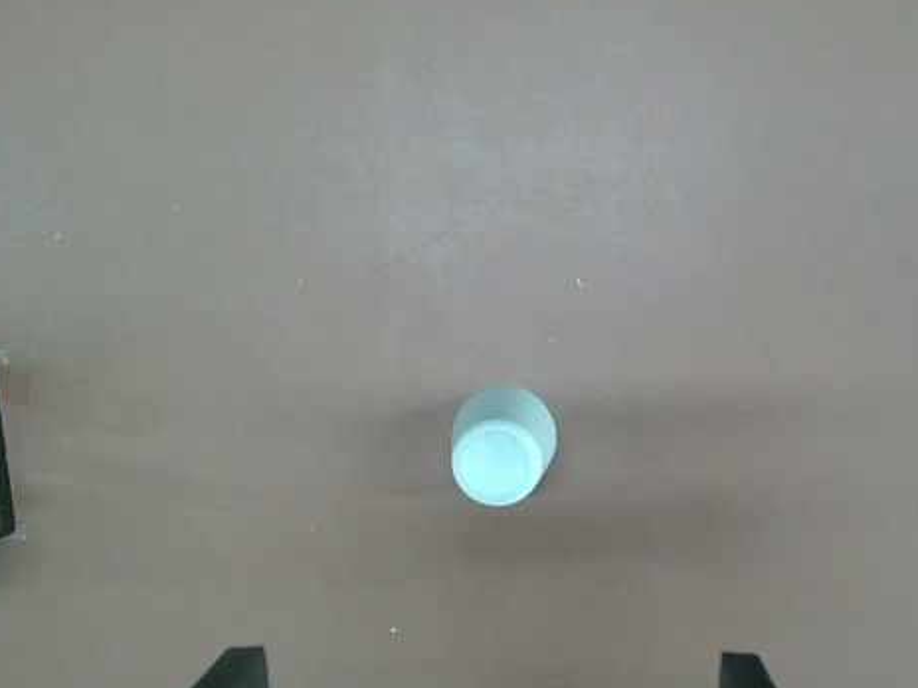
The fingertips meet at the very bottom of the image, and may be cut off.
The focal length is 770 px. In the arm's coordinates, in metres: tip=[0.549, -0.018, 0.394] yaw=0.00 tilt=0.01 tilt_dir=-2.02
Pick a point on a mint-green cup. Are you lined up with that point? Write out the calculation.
Mint-green cup: at (503, 451)
Going straight down, the gripper lands at: (535, 411)
Gap right in the image ≈ -0.019 m
Gap up in the image ≈ -0.017 m
Image right, in the arm's axes = (cos(yaw), sin(yaw)) = (cos(0.00), sin(0.00)) = (1.000, 0.000)
Image up, in the arm's axes = (-sin(yaw), cos(yaw)) = (0.000, 1.000)
Move = gap right * image right + gap up * image up = -0.019 * (1.000, 0.000) + (-0.017) * (0.000, 1.000) = (-0.019, -0.017) m
New position = tip + move = (0.549, -0.018) + (-0.019, -0.017) = (0.530, -0.035) m
Length of the move = sqrt((-0.019)^2 + (-0.017)^2) = 0.025 m
Lined up (within 0.02 m)? 0.025 >= 0.02, so no
